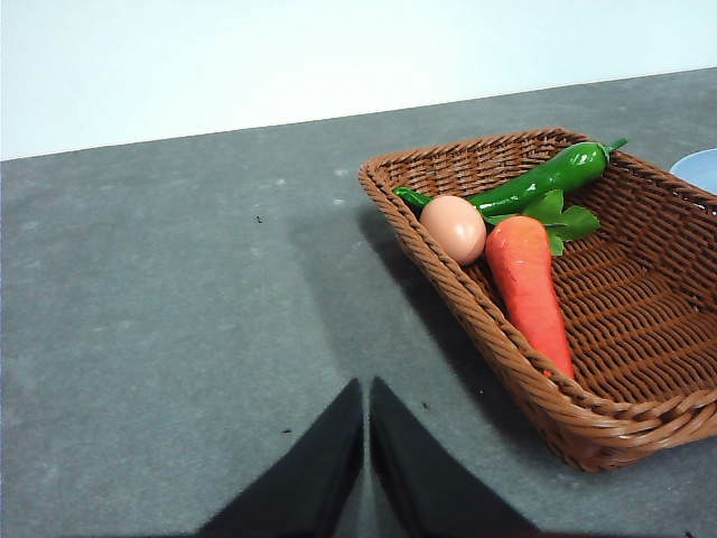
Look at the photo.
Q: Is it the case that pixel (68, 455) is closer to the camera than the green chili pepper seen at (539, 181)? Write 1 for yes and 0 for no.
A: 1
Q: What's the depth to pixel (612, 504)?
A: 22.2 cm
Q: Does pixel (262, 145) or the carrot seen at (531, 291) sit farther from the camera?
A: Pixel (262, 145)
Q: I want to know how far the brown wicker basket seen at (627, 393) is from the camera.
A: 25.7 cm
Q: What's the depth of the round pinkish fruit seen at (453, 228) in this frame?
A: 34.4 cm
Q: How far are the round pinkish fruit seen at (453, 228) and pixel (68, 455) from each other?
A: 25.7 cm
